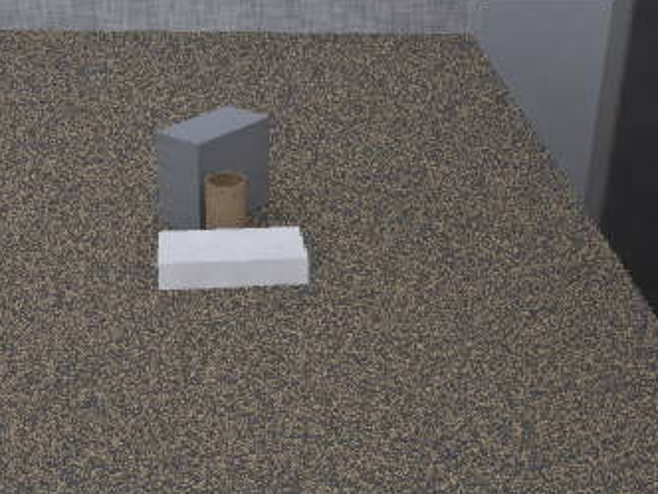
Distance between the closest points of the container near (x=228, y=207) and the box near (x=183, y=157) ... 0.7 cm
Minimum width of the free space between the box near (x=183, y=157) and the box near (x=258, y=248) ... 3.3 cm
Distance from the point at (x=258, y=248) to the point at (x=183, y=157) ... 10.4 cm
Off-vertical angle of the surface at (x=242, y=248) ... 89°
